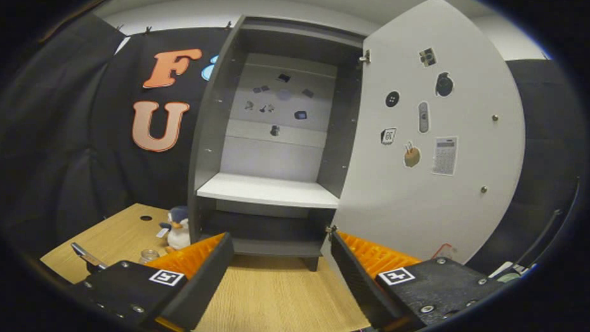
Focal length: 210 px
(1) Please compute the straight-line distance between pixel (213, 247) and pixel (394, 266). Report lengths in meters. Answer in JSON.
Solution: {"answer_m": 0.116}
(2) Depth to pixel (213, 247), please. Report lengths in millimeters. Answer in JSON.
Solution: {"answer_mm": 122}
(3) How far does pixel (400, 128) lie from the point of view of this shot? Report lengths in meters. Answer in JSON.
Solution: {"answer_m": 0.327}
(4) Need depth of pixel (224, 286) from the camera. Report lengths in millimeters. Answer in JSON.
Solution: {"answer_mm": 490}
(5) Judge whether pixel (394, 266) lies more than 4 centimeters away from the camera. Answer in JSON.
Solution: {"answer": true}
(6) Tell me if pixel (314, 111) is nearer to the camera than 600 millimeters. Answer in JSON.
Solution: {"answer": false}
